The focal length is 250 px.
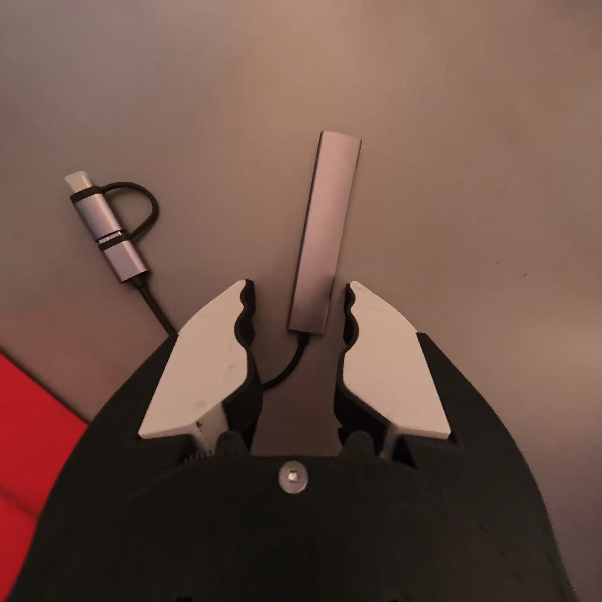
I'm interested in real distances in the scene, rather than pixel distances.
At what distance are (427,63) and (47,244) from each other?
0.226 m

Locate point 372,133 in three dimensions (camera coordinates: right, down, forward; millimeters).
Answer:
(38, -89, 135)

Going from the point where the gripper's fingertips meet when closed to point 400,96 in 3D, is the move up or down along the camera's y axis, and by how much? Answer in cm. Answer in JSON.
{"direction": "up", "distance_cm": 9.8}

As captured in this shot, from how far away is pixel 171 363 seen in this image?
0.080m

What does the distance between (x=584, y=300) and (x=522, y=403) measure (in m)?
0.070

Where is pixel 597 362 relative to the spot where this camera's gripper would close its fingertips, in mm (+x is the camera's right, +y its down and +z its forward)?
(179, 46, 8)

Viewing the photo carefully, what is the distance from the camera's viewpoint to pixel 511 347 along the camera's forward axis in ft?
0.496

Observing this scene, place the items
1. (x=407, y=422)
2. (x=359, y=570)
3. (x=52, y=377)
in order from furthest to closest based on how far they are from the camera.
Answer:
(x=52, y=377) > (x=407, y=422) > (x=359, y=570)

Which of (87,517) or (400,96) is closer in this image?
(87,517)

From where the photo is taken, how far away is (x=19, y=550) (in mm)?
95

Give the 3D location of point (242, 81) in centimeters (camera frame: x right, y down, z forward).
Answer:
(-3.0, -11.3, 13.1)

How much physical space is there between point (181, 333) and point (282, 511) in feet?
0.220

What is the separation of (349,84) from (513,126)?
0.090 meters

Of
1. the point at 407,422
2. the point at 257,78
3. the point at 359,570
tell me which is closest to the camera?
the point at 359,570

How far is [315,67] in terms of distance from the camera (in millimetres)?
130

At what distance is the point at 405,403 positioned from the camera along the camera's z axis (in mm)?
68

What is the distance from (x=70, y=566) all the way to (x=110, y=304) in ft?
0.445

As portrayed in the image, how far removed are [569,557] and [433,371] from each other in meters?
0.227

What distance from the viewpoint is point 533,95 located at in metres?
0.132

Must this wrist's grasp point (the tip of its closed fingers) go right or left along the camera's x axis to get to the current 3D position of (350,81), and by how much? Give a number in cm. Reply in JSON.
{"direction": "right", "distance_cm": 2.6}

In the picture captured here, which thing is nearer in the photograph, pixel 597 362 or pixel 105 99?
pixel 105 99

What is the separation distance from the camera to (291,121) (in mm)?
134

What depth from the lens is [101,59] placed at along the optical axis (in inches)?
5.07

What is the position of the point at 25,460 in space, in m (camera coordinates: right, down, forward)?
(-0.127, 0.073, 0.116)

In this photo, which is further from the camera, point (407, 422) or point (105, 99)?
point (105, 99)

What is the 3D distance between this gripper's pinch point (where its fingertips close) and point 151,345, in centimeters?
9.5

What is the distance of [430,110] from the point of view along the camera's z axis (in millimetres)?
133
